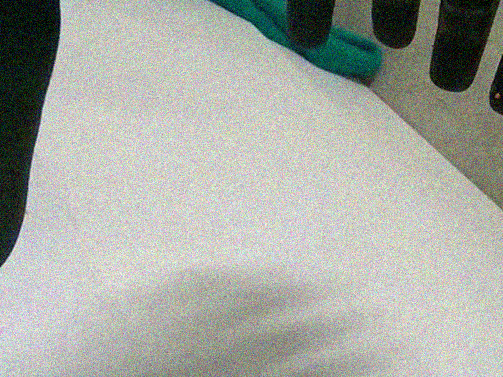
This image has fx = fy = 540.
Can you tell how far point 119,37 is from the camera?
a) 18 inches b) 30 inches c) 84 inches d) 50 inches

a) 18 inches

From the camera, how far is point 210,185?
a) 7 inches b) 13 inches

b) 13 inches

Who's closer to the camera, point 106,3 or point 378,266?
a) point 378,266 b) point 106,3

a) point 378,266

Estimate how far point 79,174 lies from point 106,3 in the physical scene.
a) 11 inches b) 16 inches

a) 11 inches

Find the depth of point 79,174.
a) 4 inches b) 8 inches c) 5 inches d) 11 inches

d) 11 inches

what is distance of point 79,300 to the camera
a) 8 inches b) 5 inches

a) 8 inches

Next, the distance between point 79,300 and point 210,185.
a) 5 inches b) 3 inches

a) 5 inches

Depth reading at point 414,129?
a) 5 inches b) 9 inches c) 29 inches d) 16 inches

c) 29 inches

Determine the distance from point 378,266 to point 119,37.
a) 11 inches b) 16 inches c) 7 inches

a) 11 inches

